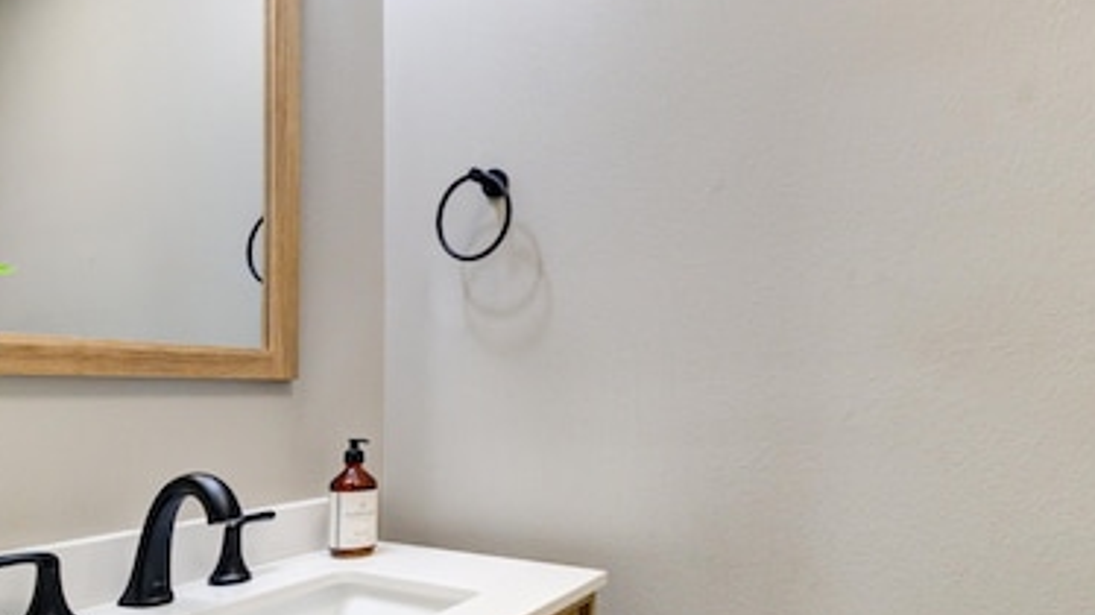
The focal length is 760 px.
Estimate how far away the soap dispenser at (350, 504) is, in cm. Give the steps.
Edges: (354, 437), (353, 557)
Actual size ≈ 19.2 cm
Apparent size = sqrt((354 - 353)^2 + (557 - 437)^2) = 120 px
Distance from the camera = focal length * actual size / apparent size = 760 * 19.2 / 120 = 121.6 cm
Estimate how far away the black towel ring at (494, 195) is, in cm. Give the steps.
Edges: (473, 167), (473, 263)
Actual size ≈ 17.2 cm
Apparent size = 263 - 167 = 96 px
Distance from the camera = focal length * actual size / apparent size = 760 * 17.2 / 96 = 136.2 cm
